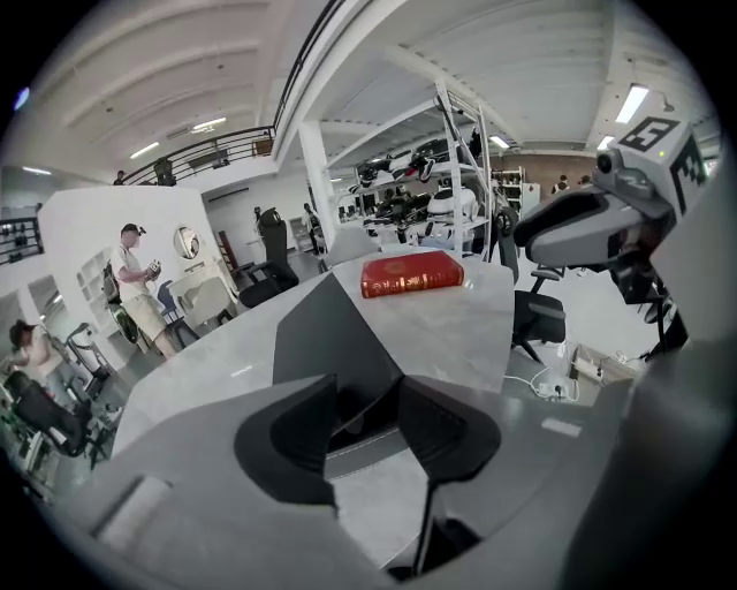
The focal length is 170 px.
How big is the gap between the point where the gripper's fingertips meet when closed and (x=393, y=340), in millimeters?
217

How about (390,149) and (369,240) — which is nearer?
(369,240)

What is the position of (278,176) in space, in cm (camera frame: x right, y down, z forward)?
(-272.7, -348.1, 438.4)

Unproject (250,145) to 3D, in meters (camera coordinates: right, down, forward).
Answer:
(-3.153, -3.915, 3.301)

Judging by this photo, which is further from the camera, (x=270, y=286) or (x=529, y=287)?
(x=529, y=287)

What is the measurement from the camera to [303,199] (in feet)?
16.866

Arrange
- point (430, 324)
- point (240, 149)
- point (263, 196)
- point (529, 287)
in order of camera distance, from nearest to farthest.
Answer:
point (430, 324), point (529, 287), point (240, 149), point (263, 196)

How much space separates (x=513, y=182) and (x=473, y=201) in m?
4.990

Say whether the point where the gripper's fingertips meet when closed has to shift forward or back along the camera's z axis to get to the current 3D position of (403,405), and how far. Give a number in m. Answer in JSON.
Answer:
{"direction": "back", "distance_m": 0.032}

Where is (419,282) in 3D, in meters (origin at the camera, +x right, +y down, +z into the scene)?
(0.135, -0.021, 0.438)

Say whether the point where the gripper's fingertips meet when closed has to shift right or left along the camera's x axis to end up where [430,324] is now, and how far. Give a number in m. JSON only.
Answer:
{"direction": "right", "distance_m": 0.118}

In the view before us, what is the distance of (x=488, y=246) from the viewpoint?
4.567 feet

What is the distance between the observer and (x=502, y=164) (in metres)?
3.731

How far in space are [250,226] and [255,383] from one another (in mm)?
5706

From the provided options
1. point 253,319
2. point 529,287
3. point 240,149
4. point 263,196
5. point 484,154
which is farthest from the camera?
point 263,196

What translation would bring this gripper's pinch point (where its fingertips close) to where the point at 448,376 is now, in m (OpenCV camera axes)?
(0.113, 0.074, 0.120)

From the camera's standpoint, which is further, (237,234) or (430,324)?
(237,234)

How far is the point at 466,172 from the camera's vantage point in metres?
1.114

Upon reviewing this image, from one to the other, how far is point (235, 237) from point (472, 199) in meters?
5.716

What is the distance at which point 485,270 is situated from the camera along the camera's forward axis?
493 mm

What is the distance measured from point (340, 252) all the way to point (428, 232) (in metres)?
0.738

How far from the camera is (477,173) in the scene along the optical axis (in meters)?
1.041

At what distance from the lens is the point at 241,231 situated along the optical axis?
14.135ft

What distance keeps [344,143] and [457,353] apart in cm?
505.6

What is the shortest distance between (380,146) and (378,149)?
4.25 inches

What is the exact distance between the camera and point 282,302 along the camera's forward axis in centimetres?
55.7

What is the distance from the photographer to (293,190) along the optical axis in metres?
4.807
